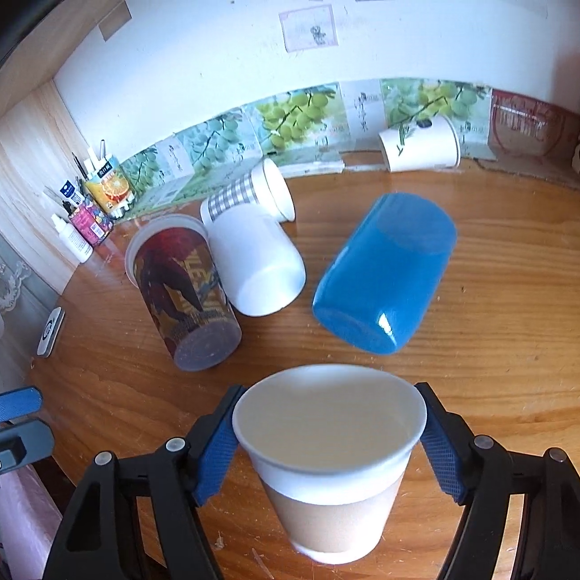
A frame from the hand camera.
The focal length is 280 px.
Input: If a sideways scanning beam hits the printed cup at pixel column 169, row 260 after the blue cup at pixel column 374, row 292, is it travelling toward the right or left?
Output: left
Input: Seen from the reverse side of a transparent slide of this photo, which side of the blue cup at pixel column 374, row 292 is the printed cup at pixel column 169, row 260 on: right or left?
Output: right
